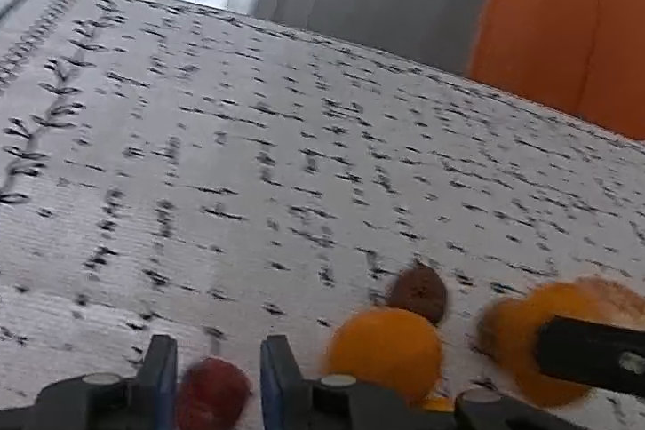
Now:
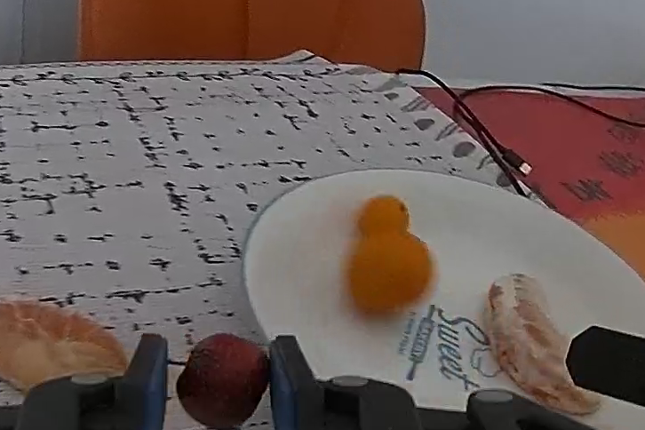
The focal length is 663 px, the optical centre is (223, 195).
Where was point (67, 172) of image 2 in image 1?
[560, 188]
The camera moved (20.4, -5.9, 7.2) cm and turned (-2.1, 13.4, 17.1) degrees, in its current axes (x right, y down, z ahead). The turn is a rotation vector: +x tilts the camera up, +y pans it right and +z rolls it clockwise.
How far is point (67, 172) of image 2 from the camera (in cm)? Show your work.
Same point in image 1: (560, 188)
Lens distortion: too large to triangulate
Depth by eye ≈ 37.2 cm
